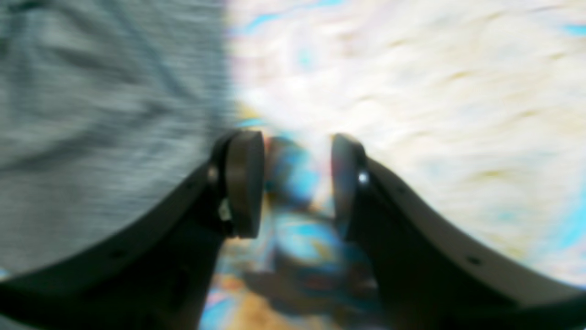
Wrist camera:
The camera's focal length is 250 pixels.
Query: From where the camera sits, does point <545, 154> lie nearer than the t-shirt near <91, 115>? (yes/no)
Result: Yes.
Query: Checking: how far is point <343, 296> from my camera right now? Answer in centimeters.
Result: ~13.7cm.
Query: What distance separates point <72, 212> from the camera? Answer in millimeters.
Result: ~172mm.
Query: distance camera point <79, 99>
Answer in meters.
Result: ~0.166m.
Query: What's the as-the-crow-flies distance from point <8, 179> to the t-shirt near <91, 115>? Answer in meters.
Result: ~0.078m.
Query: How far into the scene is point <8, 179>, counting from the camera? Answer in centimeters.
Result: ~17.2cm.
